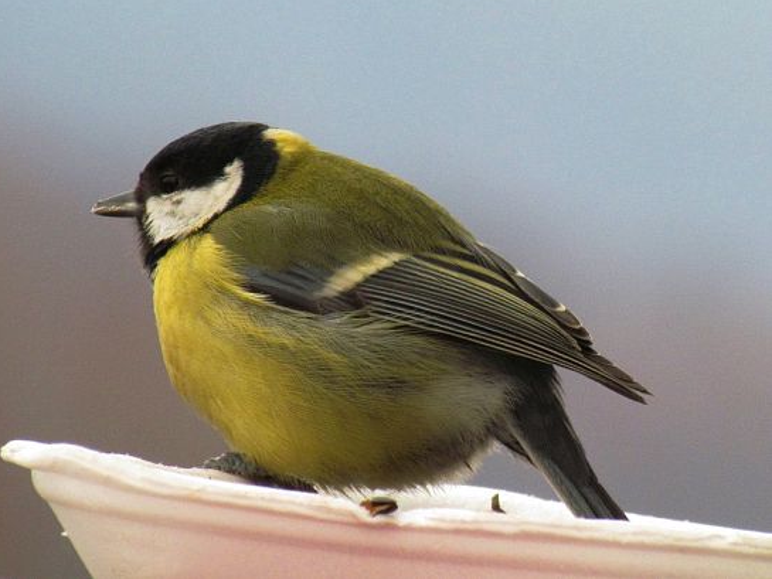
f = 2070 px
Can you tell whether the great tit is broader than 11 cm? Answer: No
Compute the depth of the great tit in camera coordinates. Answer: The camera is 40.0 cm from the great tit.
